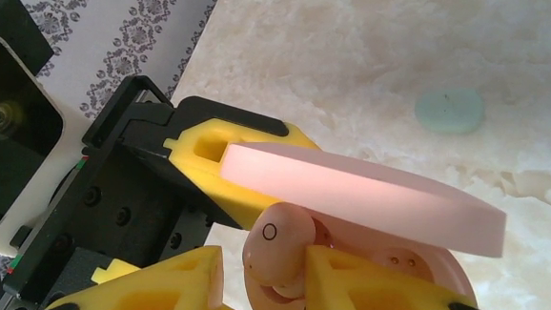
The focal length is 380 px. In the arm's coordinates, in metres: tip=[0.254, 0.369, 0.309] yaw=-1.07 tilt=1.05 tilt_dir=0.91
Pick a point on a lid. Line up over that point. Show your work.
Lid: pixel (398, 203)
Going straight down, the gripper lands at: (264, 264)
Offset right in the image: about 0.040 m
Offset up in the image: about 0.006 m
Image right, in the arm's axes = (cos(yaw), sin(yaw)) = (cos(-1.07), sin(-1.07)) = (0.480, -0.877)
Image up, in the arm's axes = (-sin(yaw), cos(yaw)) = (0.877, 0.480)
Move = offset right * image right + offset up * image up = 0.040 * (0.480, -0.877) + 0.006 * (0.877, 0.480) = (0.024, -0.032) m
Goal = tip + move = (0.254, 0.369) + (0.024, -0.032) = (0.278, 0.337) m
Distance to move = sqrt(0.024^2 + (-0.032)^2) = 0.040 m
Lined up already (within 0.02 m)? 0.040 >= 0.02, so no
